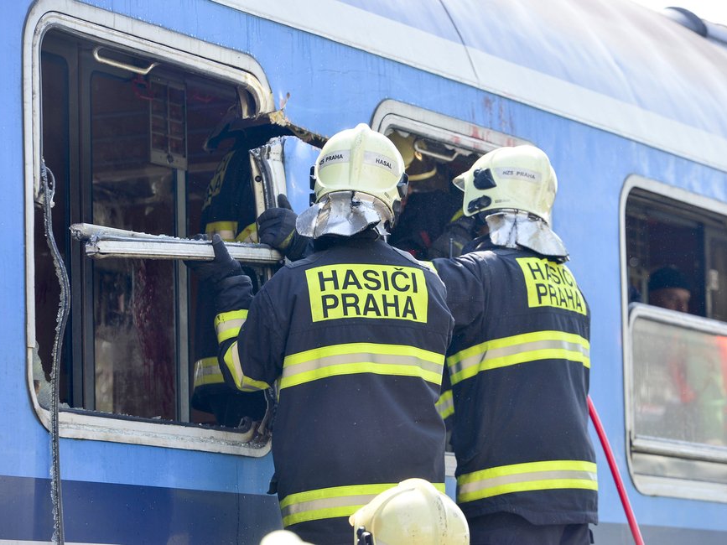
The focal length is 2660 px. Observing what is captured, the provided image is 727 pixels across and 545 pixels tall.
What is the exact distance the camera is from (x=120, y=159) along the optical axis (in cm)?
856

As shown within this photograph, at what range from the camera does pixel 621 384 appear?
961cm

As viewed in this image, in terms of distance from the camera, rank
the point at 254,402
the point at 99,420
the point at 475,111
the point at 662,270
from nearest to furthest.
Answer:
1. the point at 99,420
2. the point at 254,402
3. the point at 475,111
4. the point at 662,270

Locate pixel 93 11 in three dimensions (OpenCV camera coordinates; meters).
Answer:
(-0.65, -0.63, 6.42)

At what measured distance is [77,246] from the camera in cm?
762

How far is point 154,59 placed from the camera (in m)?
6.80

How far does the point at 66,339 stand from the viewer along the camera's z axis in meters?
7.72

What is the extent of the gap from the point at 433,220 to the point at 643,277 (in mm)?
2432

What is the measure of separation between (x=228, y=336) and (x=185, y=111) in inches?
64.0

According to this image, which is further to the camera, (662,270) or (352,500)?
(662,270)

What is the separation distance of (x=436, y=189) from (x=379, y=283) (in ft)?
8.73

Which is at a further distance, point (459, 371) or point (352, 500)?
point (459, 371)

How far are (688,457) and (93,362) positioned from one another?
10.1 feet

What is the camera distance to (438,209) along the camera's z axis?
9.34 m

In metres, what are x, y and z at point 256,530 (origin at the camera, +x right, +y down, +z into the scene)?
(-0.28, 0.67, 6.93)

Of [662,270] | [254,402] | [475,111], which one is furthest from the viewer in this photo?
[662,270]

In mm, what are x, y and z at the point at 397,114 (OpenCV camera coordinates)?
(106, -485, 8172)

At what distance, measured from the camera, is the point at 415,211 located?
9414 mm

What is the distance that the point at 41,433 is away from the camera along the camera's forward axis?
19.4ft

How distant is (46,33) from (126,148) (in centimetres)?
173

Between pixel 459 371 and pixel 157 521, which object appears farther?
pixel 459 371

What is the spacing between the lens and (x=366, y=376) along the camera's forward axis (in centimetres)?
648

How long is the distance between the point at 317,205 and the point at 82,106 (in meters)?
1.11
